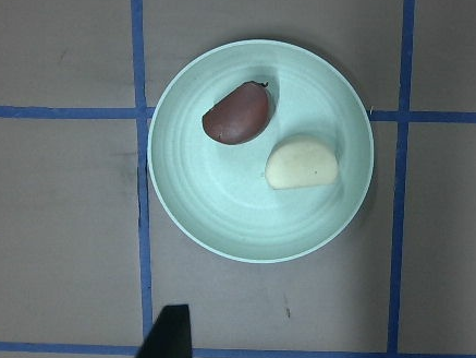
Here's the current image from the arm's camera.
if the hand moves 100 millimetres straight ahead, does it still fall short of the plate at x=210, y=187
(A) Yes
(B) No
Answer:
(A)
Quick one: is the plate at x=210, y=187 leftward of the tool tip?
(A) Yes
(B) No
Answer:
(A)
